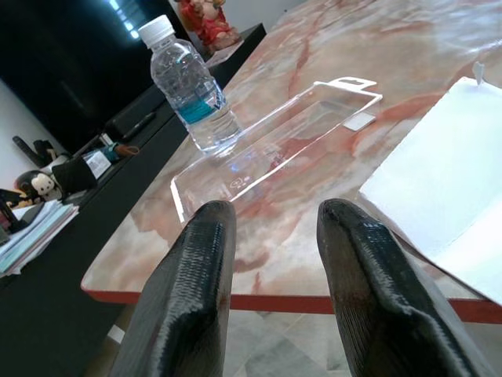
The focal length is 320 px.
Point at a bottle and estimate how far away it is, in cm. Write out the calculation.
Pixel: (178, 70)
Edges: (146, 23), (229, 146)
Apparent span = sqrt((229 - 146)^2 + (146 - 23)^2) = 148 px
True span ≈ 13.5 cm
Depth = focal length * true span / apparent span = 320 * 13.5 / 148 = 29.2 cm
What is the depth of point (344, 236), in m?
0.075
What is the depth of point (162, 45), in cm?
28.6
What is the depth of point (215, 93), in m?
0.314
